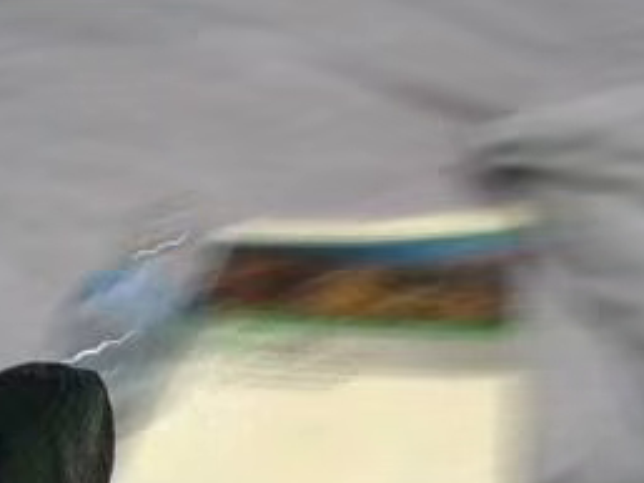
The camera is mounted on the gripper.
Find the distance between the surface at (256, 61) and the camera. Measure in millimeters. 923
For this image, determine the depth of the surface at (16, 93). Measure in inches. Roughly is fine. 35
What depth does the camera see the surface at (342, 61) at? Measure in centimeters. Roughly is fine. 92
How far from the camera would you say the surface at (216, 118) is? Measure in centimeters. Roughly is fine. 85
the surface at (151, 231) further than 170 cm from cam No.
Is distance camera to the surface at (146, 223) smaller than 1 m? Yes.
